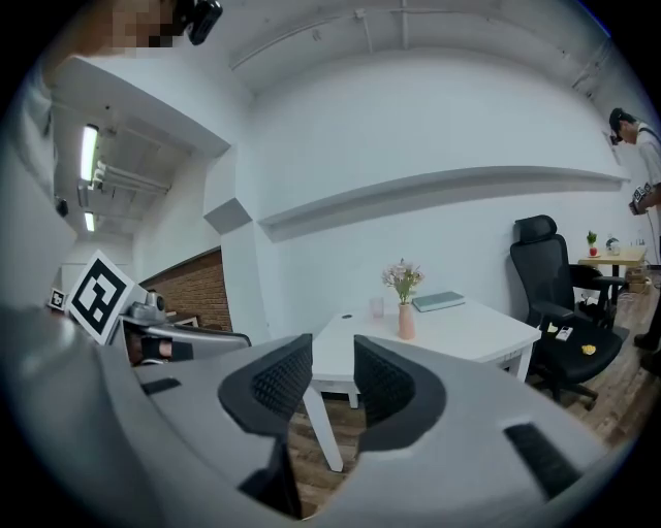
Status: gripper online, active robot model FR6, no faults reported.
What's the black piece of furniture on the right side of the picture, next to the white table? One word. Chair
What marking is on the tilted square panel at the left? It has a black-and-white blocky fiducial-style pattern with a white border.
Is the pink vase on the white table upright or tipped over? Standing upright
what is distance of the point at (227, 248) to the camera The camera is 111.9 cm from the point at (227, 248).
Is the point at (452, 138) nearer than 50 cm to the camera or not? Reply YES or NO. NO.
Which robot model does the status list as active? FR6
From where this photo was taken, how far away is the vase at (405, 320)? The vase at (405, 320) sits about 50.4 cm away.
